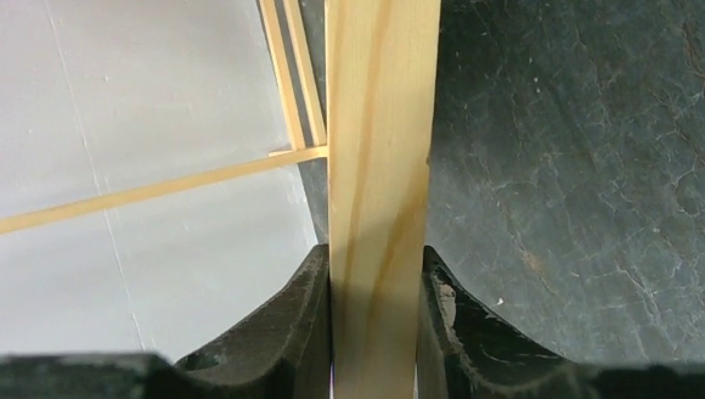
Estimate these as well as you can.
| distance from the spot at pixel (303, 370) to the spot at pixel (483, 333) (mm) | 29 |
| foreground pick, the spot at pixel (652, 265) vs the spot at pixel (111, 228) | spot at pixel (652, 265) |
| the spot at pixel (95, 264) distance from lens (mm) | 617 |
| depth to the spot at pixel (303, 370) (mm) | 79 |
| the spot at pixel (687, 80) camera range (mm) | 262 |
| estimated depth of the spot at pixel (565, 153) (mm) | 338 |
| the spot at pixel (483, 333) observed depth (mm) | 85 |
